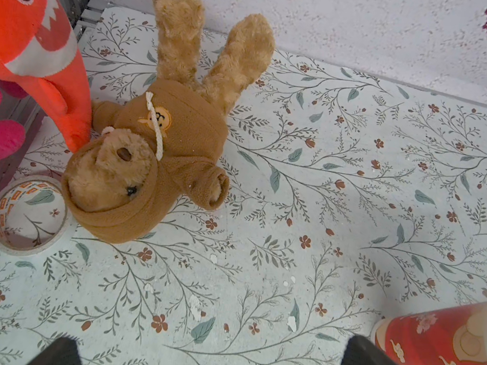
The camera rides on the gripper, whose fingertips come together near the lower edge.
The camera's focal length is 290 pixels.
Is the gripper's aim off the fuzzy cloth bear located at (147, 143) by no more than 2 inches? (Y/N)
N.

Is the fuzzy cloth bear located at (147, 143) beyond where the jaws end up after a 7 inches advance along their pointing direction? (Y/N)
Y.

